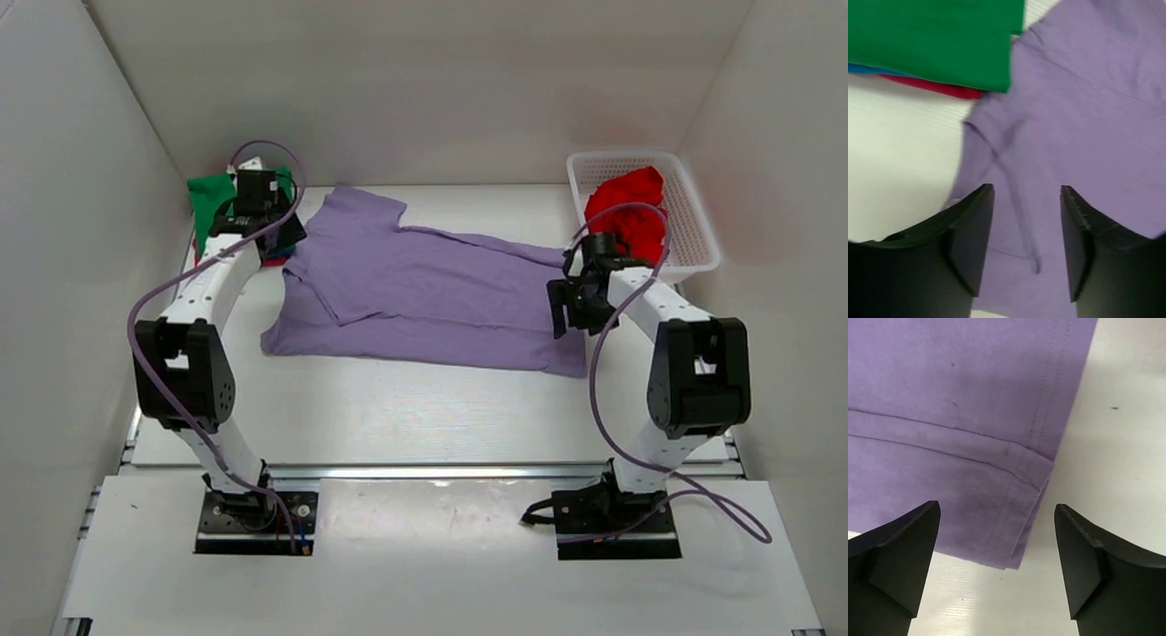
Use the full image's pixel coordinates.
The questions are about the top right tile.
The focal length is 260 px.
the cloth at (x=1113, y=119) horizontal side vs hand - right
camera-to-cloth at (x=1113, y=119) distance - 338 millimetres
